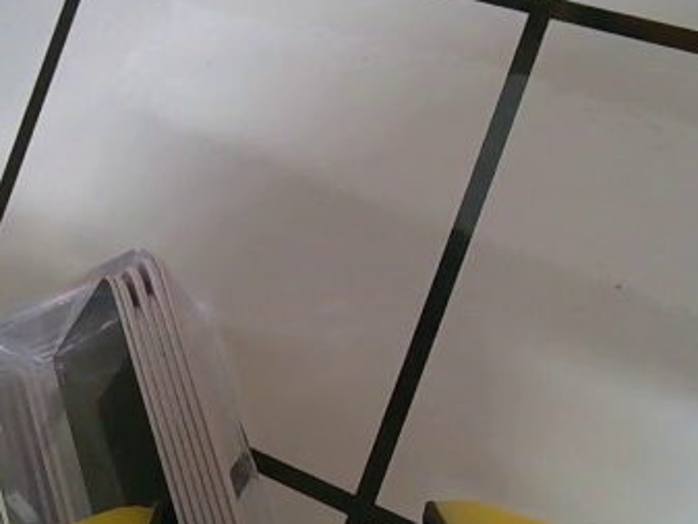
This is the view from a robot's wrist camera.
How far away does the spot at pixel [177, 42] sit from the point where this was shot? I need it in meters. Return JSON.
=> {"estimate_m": 0.172}
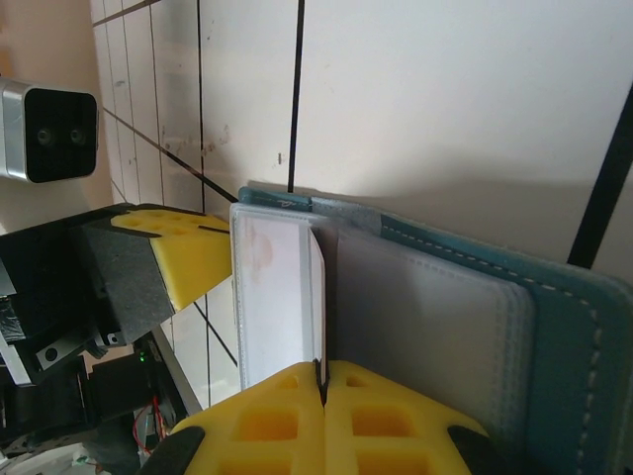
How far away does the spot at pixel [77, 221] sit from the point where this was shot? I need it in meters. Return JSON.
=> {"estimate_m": 0.188}
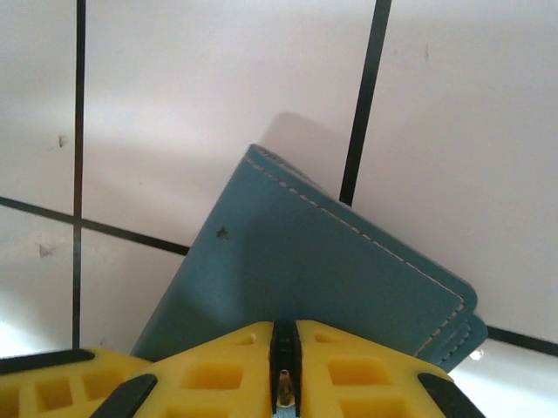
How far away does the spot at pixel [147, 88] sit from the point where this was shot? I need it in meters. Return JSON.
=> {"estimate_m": 0.114}
